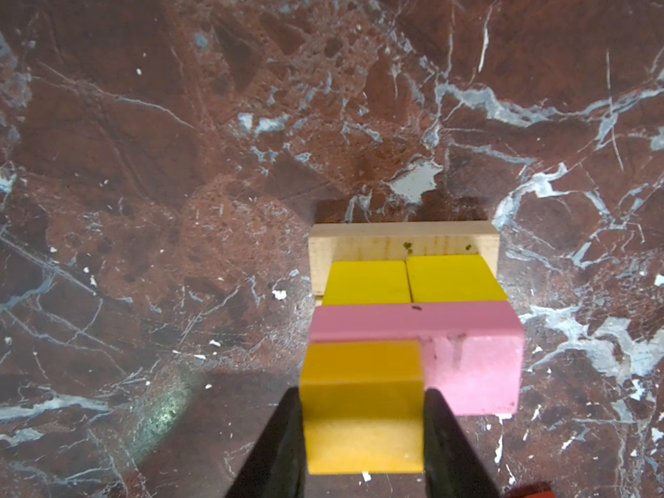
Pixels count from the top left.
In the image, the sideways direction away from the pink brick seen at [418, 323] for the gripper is left.
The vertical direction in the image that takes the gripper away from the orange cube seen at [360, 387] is down.
